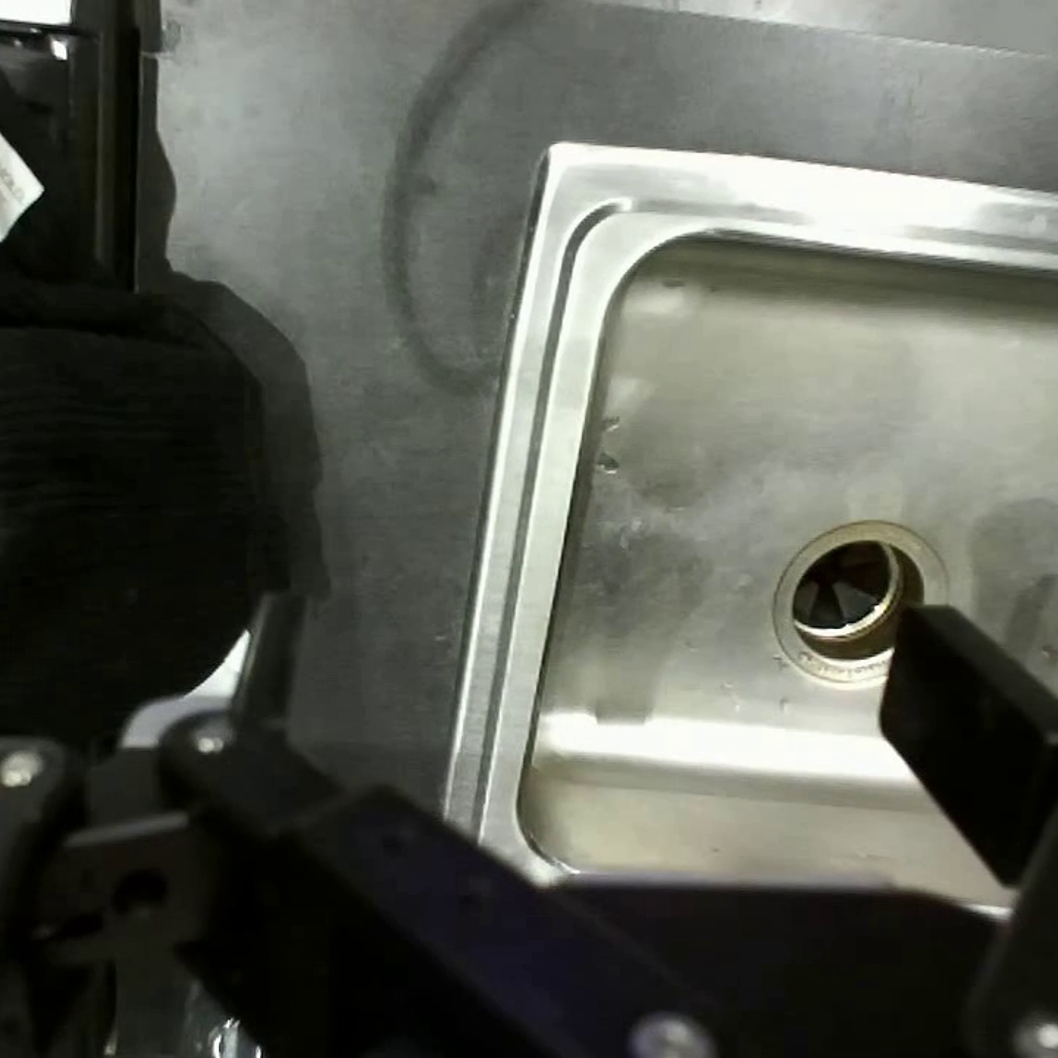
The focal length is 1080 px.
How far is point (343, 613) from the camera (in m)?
0.571
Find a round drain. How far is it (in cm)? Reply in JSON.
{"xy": [869, 570], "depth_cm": 73.4}
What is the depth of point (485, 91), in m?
0.485
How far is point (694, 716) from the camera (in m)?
0.747
